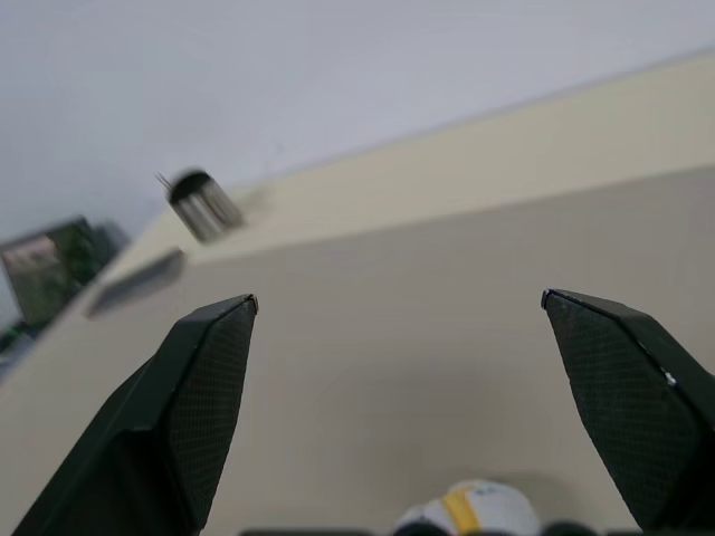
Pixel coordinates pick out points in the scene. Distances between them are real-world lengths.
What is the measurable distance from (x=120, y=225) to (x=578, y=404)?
942 millimetres

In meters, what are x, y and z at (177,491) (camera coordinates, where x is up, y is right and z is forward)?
(-0.033, -0.026, 0.064)

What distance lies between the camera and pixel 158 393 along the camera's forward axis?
6.4 cm

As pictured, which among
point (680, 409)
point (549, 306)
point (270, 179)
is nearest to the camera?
point (680, 409)

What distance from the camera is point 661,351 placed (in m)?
0.071

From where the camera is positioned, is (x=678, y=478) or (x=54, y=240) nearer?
(x=678, y=478)

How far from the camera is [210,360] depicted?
7.6cm

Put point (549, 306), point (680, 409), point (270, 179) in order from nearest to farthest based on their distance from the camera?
point (680, 409)
point (549, 306)
point (270, 179)

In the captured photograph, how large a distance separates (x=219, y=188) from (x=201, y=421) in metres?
0.594

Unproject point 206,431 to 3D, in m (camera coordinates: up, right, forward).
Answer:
(-0.028, -0.024, 0.073)

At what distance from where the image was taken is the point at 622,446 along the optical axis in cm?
7.6

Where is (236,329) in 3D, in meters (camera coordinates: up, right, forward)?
(-0.013, -0.024, 0.092)

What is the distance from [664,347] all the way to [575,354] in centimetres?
2.3

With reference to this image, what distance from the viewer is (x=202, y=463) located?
0.237 ft

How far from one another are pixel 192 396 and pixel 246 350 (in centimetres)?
3.3

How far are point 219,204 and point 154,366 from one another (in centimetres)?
57.9

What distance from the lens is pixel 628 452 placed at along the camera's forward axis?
0.075m

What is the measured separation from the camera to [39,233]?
852 mm

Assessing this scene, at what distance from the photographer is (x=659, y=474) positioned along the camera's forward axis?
67mm

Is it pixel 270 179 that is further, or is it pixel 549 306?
pixel 270 179

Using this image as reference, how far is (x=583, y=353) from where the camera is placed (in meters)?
0.090

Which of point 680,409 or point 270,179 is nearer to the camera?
point 680,409
